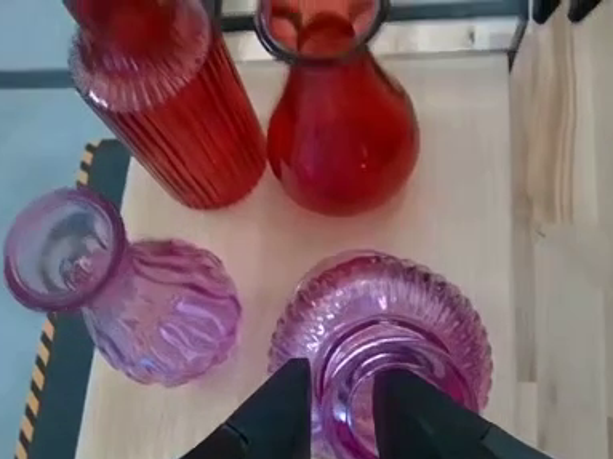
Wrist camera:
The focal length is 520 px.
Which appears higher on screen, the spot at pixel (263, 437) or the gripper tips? the gripper tips
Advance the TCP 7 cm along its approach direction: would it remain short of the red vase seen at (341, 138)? yes
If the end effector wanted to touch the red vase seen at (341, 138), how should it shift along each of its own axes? right 5 mm, then up 43 mm, then forward 112 mm
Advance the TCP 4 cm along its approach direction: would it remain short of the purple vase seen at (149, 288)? yes
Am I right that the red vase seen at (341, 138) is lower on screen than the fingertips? no
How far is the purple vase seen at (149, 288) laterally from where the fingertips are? left 62 mm
